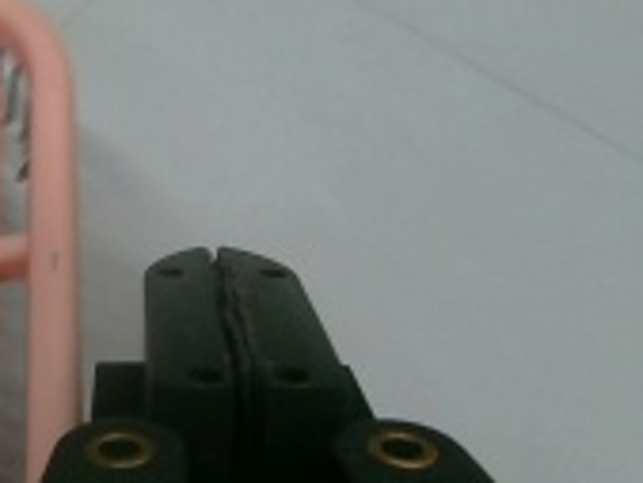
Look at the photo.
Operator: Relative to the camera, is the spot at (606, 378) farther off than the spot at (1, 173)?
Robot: Yes.
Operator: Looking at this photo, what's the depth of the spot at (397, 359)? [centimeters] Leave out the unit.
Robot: 14.7
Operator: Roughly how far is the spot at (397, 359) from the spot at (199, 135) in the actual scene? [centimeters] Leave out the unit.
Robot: 5.5
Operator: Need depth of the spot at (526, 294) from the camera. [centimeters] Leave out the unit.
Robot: 16.5
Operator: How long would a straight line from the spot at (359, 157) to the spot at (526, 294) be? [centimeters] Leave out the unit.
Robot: 4.1
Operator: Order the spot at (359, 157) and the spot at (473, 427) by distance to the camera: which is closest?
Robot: spot at (473, 427)
